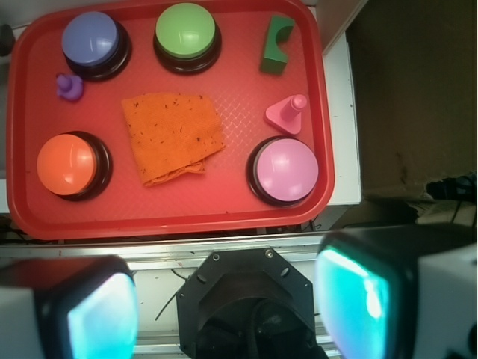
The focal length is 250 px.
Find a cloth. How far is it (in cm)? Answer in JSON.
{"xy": [172, 136], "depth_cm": 29.4}
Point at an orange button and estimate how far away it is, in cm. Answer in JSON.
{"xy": [69, 165], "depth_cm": 25.9}
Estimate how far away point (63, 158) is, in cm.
25.8
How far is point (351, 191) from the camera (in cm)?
31.2
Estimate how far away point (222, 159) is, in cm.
30.0
